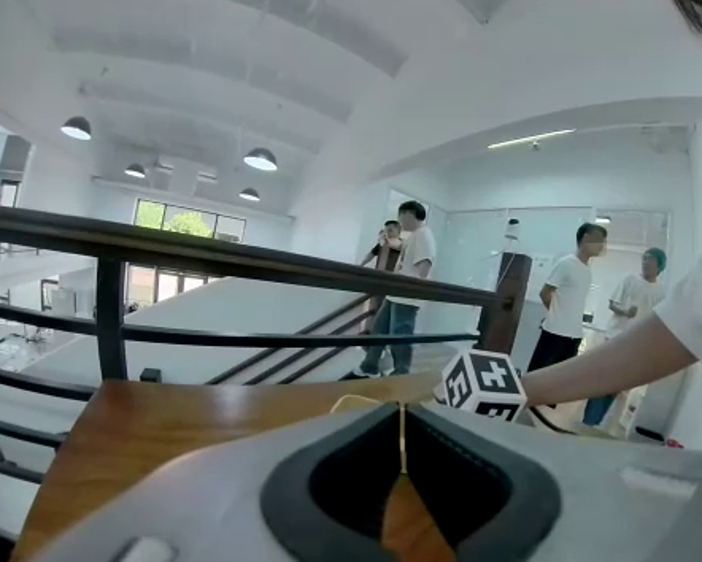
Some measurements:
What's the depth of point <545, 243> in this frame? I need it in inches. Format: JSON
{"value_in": 92.9}

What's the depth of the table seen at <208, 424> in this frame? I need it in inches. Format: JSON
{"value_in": 13.4}

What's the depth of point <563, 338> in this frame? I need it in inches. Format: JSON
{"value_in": 54.2}

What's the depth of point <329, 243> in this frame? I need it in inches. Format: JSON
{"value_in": 151.2}

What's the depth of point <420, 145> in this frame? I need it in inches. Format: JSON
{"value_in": 78.4}

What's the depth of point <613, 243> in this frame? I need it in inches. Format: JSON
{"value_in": 67.9}

